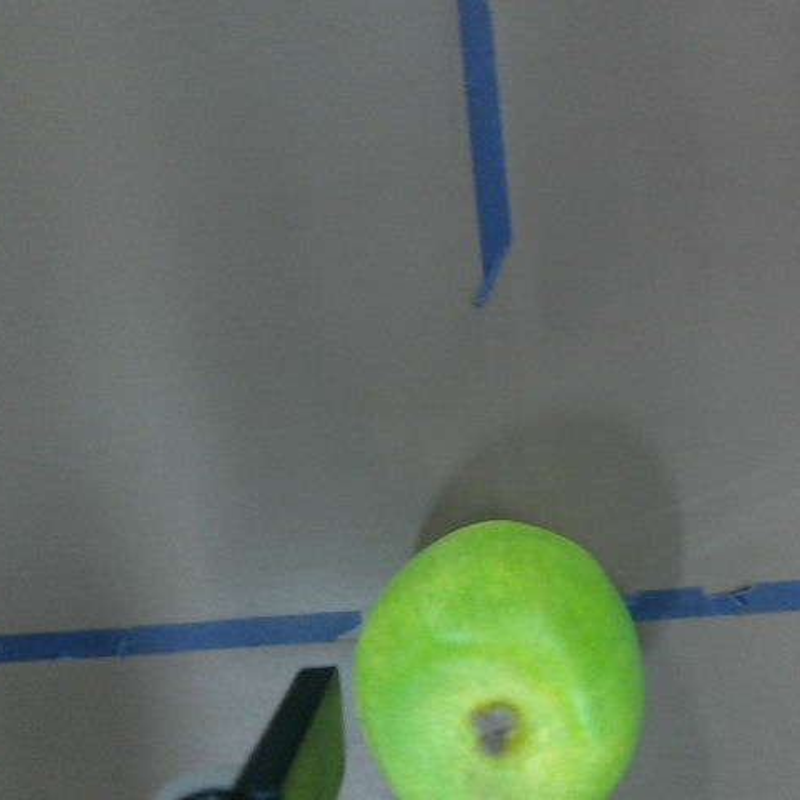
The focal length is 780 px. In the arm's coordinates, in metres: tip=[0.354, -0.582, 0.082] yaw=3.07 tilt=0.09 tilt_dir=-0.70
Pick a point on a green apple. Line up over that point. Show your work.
Green apple: pixel (499, 667)
Where the gripper would land: (572, 641)
Gap right in the picture: about -0.017 m
Gap up in the picture: about -0.004 m
Picture right, in the arm's axes = (cos(yaw), sin(yaw)) = (cos(3.07), sin(3.07)) = (-0.997, 0.072)
Picture up, in the arm's axes = (-sin(yaw), cos(yaw)) = (-0.072, -0.997)
Move = gap right * picture right + gap up * picture up = -0.017 * (-0.997, 0.072) + (-0.004) * (-0.072, -0.997) = (0.017, 0.003) m
Goal = tip + move = (0.354, -0.582) + (0.017, 0.003) = (0.371, -0.579) m
Length of the move = sqrt(0.017^2 + 0.003^2) = 0.017 m
Lined up before the move (within 0.02 m)? 0.017 < 0.02, so yes
